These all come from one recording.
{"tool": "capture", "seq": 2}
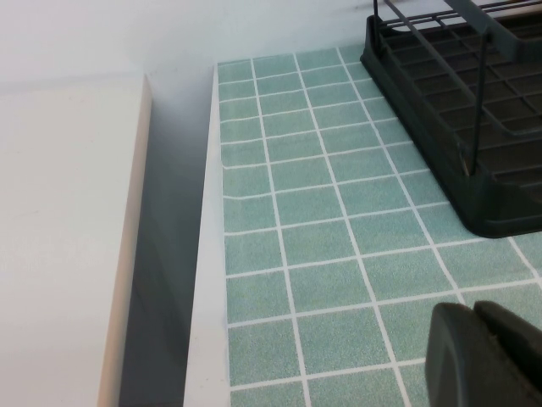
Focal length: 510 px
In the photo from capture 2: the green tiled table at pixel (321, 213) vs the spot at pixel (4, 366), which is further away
the green tiled table at pixel (321, 213)
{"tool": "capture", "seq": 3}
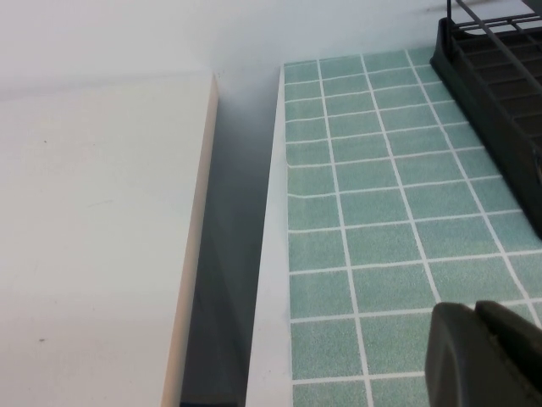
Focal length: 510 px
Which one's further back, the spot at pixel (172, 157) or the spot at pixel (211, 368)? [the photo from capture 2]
the spot at pixel (172, 157)
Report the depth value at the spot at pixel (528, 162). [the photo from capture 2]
39.2 centimeters
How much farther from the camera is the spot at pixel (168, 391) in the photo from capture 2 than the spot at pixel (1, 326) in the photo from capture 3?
65.9 centimeters
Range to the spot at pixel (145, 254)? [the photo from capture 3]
39.6 centimeters
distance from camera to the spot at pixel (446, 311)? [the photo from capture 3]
10.7 centimeters
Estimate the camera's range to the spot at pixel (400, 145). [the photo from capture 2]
43.4 centimeters
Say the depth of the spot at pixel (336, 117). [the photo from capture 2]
48.2 centimeters
